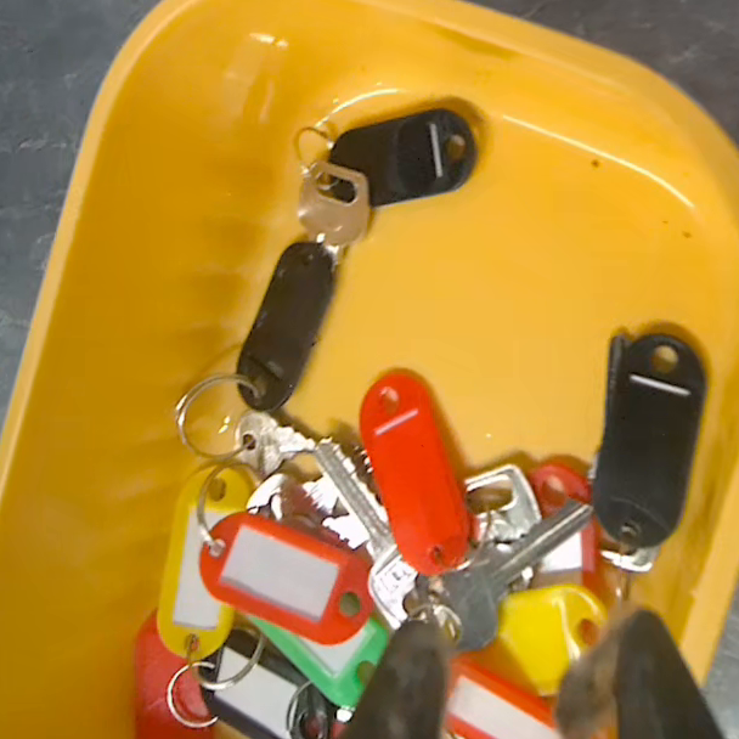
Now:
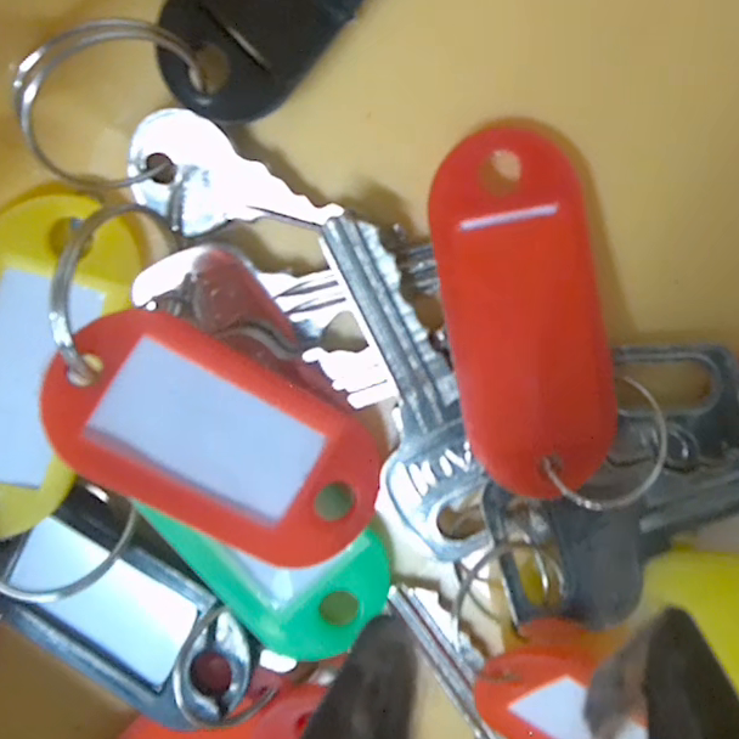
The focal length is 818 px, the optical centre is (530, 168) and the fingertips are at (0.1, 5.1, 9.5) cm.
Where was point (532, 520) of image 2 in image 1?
[439, 590]
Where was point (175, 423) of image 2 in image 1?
[266, 573]
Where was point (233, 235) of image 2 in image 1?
[286, 468]
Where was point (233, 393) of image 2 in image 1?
[290, 550]
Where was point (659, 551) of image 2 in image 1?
[502, 592]
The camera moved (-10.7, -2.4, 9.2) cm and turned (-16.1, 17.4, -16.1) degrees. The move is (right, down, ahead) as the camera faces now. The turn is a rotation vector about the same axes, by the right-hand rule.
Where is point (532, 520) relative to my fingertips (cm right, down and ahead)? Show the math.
In image 1: (439, 590)
Lens distortion: small
With the camera's turn undone = (439, 590) rotated by (16.1, -17.4, 16.1) degrees = (107, 282)
Parallax in x = 107 − 532 = -425 px
Pixels from centre = 107 − 530 = -423 px
Depth = (focal length × move right − pixels from centre × move ahead) ÷ parallax = (818 × (-10.7) − (-423) × 9.2) ÷ (-425) = (-8752.6 − (-3891.6)) ÷ (-425) = -4861 ÷ (-425) = 11.4 cm
Right of the camera ≈ 0.0 cm
Down from the camera ≈ 4.6 cm
Offset = (right, down, depth) − fingertips = (0.0, 4.6, 11.4) − (0.1, 5.1, 9.5) = (-0.1, -0.5, 1.9) cm
Is that point where the fingertips would close? no
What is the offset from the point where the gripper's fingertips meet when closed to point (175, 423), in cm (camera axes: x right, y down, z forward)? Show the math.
In image 1: (266, 573)
Lens distortion: small
With the camera's turn undone = (266, 573) rotated by (16.1, -17.4, 16.1) degrees = (-93, 232)
Parallax in x = -93 − 175 = -268 px
Pixels from centre = -93 − 530 = -623 px
Depth = (focal length × move right − pixels from centre × move ahead) ÷ parallax = (818 × (-10.7) − (-623) × 9.2) ÷ (-268) = (-8752.6 − (-5731.6)) ÷ (-268) = -3021 ÷ (-268) = 11.3 cm
Right of the camera ≈ -4.9 cm
Down from the camera ≈ 3.3 cm
Offset = (right, down, depth) − fingertips = (-4.9, 3.3, 11.3) − (0.1, 5.1, 9.5) = (-5.0, -1.8, 1.8) cm
Is that point where the fingertips would close? no
